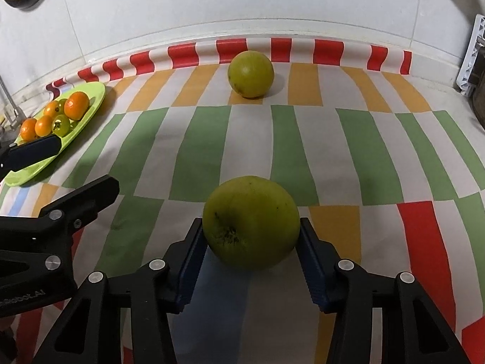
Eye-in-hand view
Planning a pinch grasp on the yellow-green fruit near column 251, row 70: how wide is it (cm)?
4.7
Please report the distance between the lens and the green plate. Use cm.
26.6
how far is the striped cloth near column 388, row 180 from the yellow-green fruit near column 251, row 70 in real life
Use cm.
16.1
